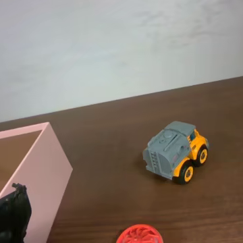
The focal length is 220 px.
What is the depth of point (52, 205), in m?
0.311
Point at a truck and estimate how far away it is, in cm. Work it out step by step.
Location: (175, 152)
Endpoints: (158, 174), (195, 128)
Span in the image = sqrt((195 - 158)^2 + (174 - 128)^2) = 59 px
True span: about 8.3 cm
Depth = focal length * true span / span in the image = 220 * 8.3 / 59 = 30.9 cm
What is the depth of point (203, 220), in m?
0.259
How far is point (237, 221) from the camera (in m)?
0.248
